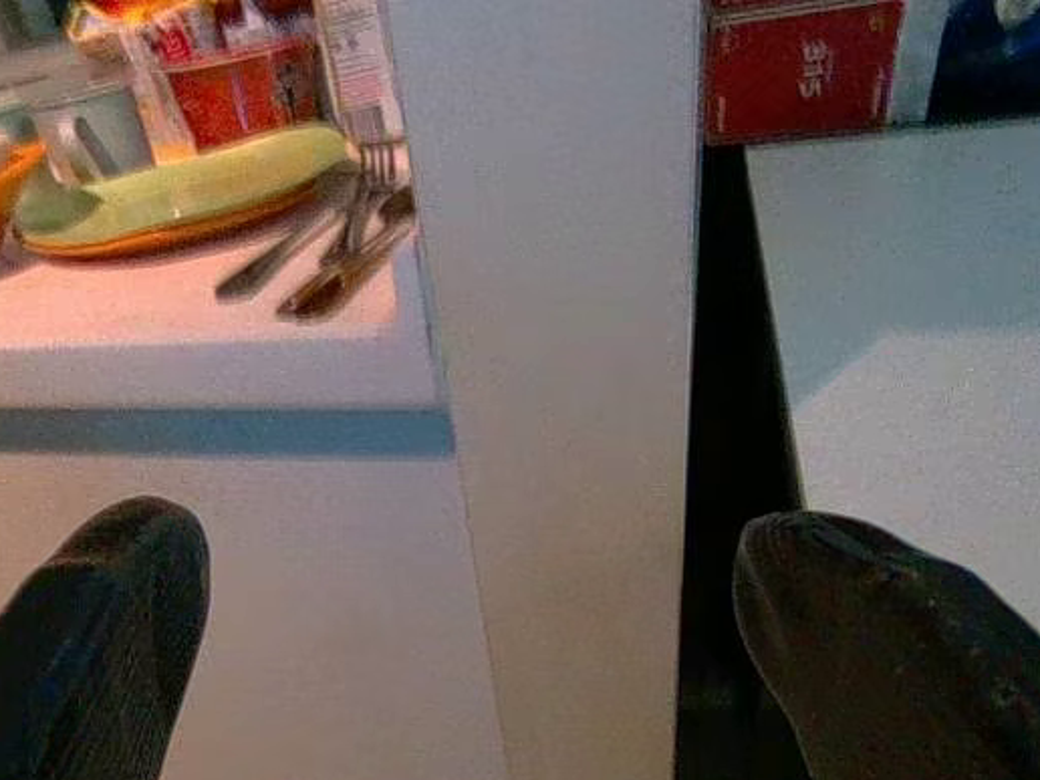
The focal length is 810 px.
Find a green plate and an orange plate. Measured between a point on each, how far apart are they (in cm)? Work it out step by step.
Green plate: at (53, 202), depth: about 56.4 cm
Orange plate: at (156, 240), depth: about 45.7 cm
Gap across the image: about 12.1 cm
Depth gap = 56.4 - 45.7 = 10.7 cm
Total distance = sqrt(gap across the image^2 + depth gap^2) = sqrt(12.1^2 + 10.7^2) = 16.2 cm
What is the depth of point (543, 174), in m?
0.258
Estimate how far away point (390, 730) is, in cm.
48.6
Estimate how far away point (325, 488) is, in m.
0.384
